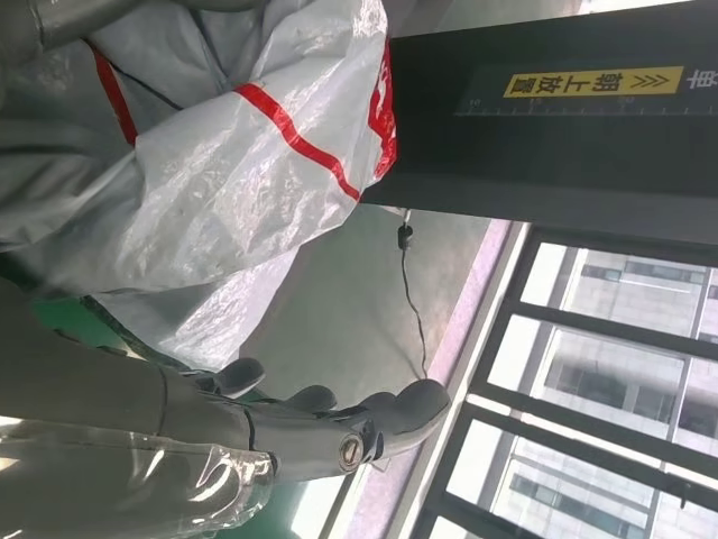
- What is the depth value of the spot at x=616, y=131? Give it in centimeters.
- Approximately 28.1 cm.
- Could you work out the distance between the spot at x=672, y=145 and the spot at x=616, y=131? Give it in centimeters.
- Close to 2.8 cm.
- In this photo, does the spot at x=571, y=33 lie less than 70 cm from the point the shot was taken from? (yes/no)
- yes
